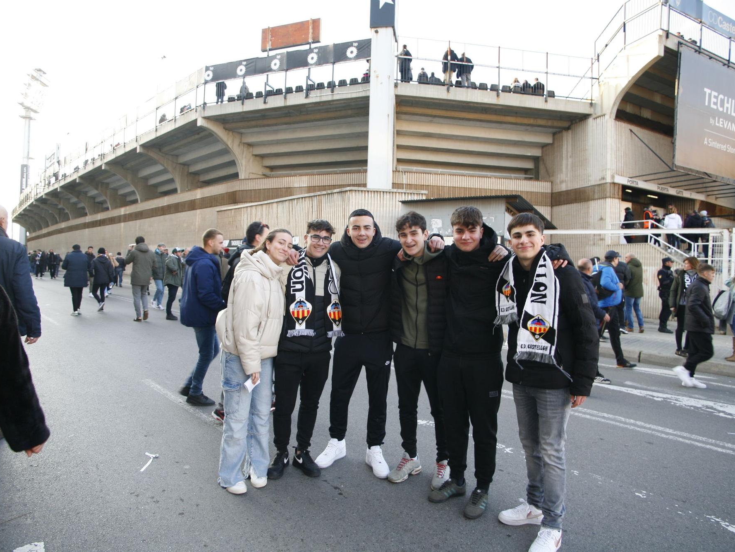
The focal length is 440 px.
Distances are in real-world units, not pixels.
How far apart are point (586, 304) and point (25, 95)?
83.9 metres

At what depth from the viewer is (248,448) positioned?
10.3 feet

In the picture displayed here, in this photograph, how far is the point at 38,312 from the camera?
4.23 metres

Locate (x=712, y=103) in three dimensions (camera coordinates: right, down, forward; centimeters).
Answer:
(1386, -693, 1772)

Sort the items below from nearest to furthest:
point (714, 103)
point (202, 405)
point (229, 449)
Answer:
point (229, 449) < point (202, 405) < point (714, 103)

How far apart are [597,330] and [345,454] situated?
84.2 inches

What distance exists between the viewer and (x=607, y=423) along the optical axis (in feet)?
14.9

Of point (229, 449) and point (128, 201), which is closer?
point (229, 449)

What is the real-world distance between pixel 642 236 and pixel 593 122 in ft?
19.1

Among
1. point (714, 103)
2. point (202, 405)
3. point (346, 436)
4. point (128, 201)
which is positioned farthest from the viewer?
point (128, 201)

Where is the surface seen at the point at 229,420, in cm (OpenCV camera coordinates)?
(-96, 100, 303)

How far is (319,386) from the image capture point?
3375 millimetres

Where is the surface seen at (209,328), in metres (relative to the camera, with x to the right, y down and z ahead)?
(-1.71, 0.56, 4.69)

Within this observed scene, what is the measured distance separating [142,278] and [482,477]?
1006 centimetres

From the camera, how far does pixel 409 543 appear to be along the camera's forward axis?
247 centimetres

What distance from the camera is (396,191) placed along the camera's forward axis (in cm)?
1573

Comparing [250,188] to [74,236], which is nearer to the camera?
[250,188]

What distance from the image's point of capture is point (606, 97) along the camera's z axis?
60.4ft

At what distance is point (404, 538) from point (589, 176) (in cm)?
1976

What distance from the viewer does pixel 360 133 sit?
66.1ft

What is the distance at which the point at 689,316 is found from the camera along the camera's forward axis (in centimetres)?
611

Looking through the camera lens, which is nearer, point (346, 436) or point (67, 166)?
point (346, 436)

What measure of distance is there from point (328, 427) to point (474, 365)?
1.88 m
